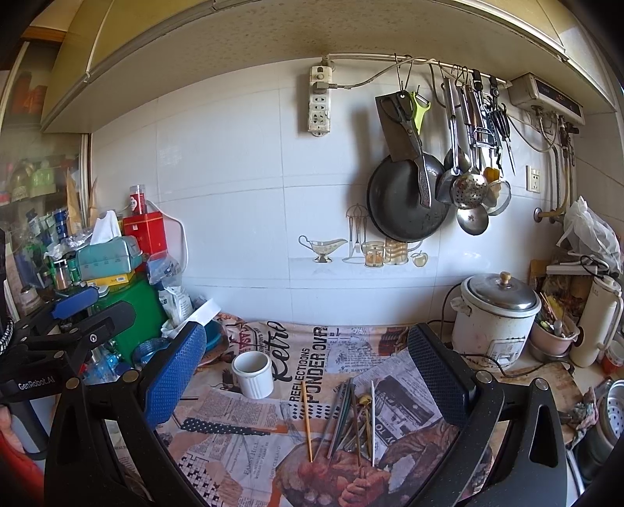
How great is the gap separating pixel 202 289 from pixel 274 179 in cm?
44.0

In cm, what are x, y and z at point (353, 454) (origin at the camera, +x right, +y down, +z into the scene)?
(9.3, 37.9, 34.3)

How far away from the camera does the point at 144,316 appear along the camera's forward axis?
57.7cm

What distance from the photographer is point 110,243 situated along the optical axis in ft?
1.77

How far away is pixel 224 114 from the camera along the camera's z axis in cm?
59.1

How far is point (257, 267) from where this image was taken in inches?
28.17

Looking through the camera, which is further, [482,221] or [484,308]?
[482,221]

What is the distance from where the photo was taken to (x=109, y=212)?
54.6cm

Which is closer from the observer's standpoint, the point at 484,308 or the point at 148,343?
the point at 484,308

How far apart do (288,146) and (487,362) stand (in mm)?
784

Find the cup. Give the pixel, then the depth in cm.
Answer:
(252, 373), 47.2 cm

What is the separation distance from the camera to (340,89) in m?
0.53

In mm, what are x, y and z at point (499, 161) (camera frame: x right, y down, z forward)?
(501, -247, 431)

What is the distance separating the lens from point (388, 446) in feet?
1.14

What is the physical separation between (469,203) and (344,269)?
39.8 centimetres

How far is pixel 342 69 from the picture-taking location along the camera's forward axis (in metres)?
0.51

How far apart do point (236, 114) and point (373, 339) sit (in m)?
0.80

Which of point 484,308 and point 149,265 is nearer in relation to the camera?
point 484,308
